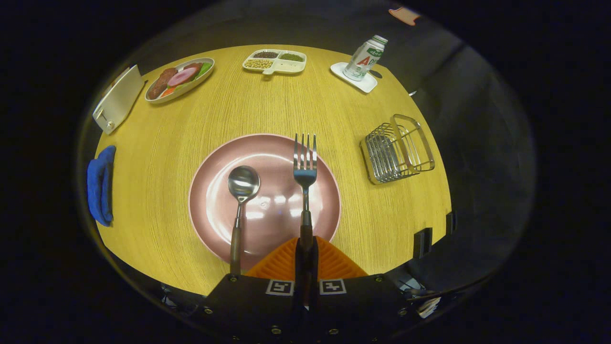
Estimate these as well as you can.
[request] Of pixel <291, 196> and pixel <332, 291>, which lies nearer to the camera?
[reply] pixel <332, 291>
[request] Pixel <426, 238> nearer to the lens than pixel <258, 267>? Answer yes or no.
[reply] No.
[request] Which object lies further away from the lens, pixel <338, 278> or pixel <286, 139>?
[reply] pixel <286, 139>
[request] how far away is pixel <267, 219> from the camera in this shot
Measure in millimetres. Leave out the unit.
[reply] 200
